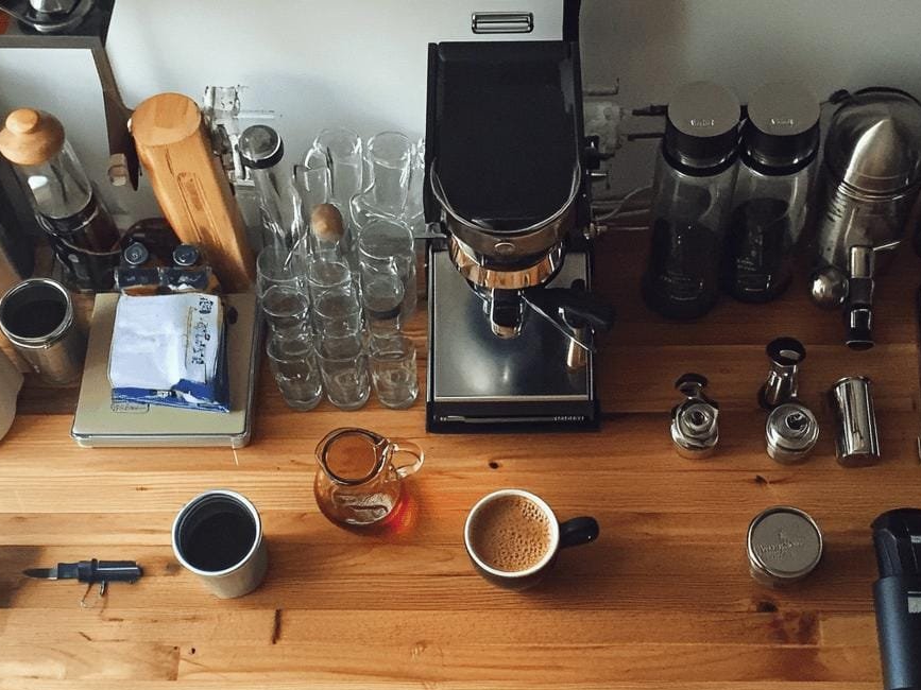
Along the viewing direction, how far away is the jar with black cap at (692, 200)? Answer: Approx. 1.49 meters.
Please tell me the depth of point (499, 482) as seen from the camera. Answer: Approx. 1.48 meters.
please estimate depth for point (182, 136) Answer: Approx. 1.41 meters.
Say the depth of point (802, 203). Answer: Approx. 1.52 meters.
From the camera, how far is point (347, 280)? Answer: Approx. 1.54 meters.
